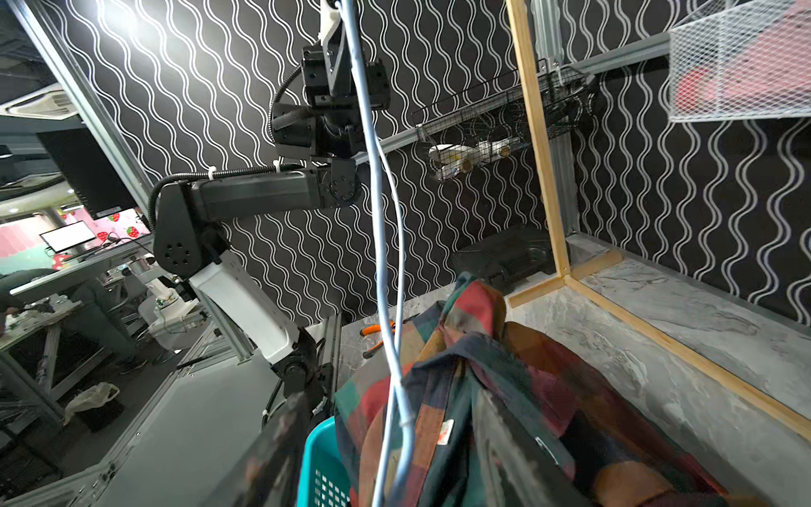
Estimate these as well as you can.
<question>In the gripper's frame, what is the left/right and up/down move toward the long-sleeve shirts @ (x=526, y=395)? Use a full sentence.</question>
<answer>To center the long-sleeve shirts @ (x=526, y=395) on the tool axis, the gripper moves 10.3 centimeters to the right and 10.8 centimeters down.</answer>
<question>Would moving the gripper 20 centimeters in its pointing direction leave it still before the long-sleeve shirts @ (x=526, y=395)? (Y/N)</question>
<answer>N.</answer>
